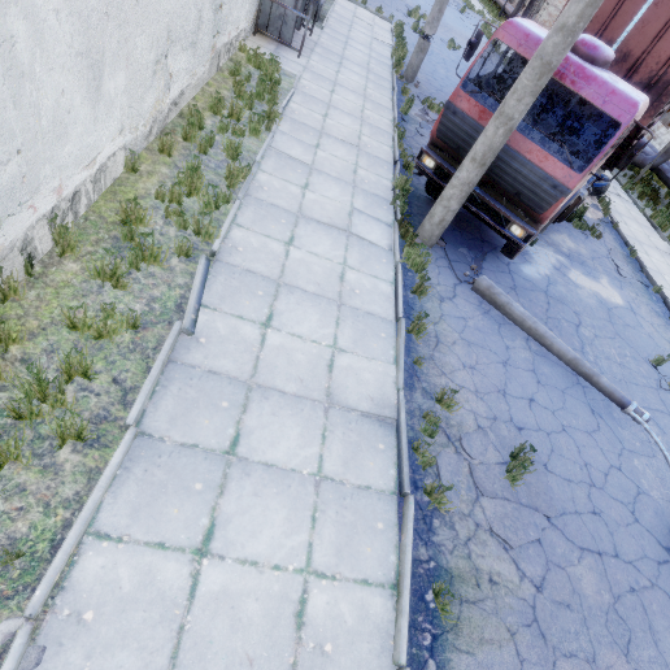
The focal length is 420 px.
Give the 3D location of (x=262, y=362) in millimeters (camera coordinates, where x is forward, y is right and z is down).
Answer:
(5399, -924, 375)

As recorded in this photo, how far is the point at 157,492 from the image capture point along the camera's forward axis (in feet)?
13.0

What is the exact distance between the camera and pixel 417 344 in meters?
6.75

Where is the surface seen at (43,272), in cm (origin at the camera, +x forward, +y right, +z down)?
(513, -346, -73)

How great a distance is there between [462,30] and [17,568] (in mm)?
39566

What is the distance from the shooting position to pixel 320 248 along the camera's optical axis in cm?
749

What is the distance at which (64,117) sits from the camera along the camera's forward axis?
488cm

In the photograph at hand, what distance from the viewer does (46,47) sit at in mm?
4249

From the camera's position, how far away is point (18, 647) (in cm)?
285

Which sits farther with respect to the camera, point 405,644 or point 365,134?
point 365,134

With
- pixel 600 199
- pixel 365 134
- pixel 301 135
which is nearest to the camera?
pixel 301 135

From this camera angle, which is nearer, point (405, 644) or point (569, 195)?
point (405, 644)

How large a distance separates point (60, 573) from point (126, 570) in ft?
1.55

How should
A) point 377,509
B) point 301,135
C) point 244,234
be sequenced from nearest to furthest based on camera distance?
1. point 377,509
2. point 244,234
3. point 301,135

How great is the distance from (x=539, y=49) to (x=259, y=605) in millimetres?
8038

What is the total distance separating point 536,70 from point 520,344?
4429mm

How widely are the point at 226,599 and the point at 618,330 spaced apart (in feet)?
33.8

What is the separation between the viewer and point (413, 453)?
17.4 feet

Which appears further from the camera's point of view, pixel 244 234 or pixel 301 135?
pixel 301 135

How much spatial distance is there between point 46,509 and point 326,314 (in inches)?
162

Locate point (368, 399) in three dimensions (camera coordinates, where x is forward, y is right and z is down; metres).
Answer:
(5.56, 0.46, 0.88)

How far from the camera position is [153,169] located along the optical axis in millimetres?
7217

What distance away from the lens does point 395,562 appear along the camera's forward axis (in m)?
4.29
